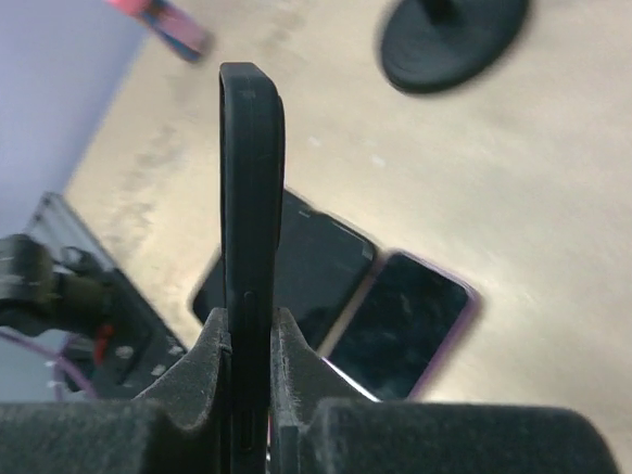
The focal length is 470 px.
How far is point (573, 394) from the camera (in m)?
0.25
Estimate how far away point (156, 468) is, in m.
0.03
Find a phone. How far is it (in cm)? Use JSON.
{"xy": [413, 315], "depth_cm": 31.1}
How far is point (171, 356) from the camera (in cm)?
46.0
